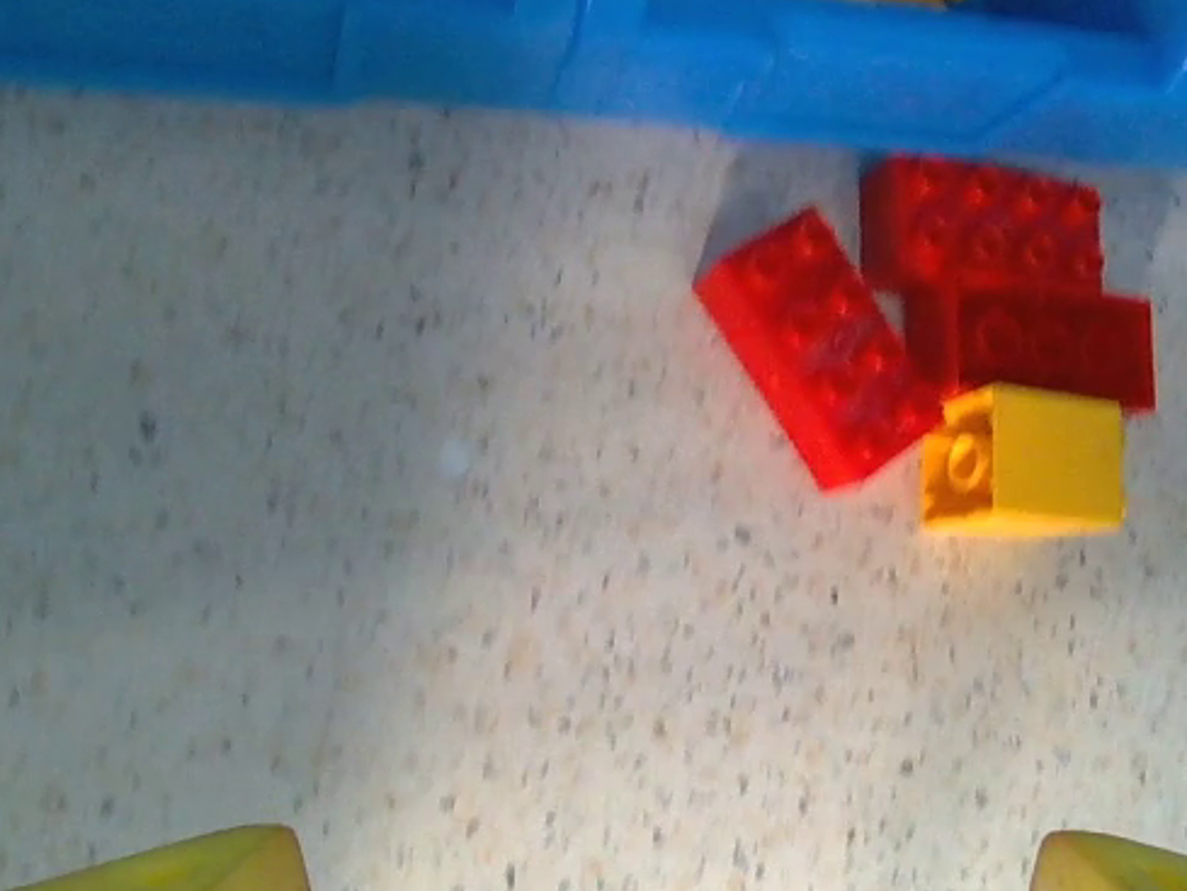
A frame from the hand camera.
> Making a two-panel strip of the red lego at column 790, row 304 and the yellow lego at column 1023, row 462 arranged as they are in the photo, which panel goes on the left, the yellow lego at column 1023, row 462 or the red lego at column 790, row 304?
The red lego
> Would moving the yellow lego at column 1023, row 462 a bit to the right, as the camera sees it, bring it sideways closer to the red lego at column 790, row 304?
No
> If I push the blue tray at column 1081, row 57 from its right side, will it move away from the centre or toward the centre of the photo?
Toward the centre
